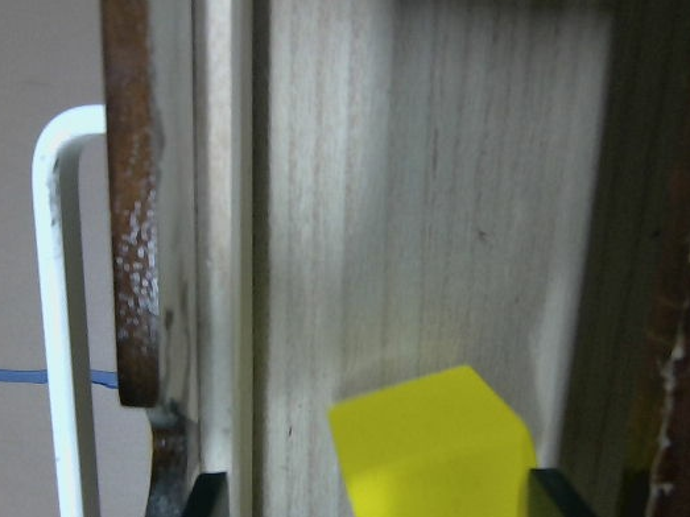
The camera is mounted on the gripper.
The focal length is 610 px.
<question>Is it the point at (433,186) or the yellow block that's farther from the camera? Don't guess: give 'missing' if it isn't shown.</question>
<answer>The point at (433,186) is more distant.</answer>
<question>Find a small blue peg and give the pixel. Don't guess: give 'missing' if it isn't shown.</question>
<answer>missing</answer>
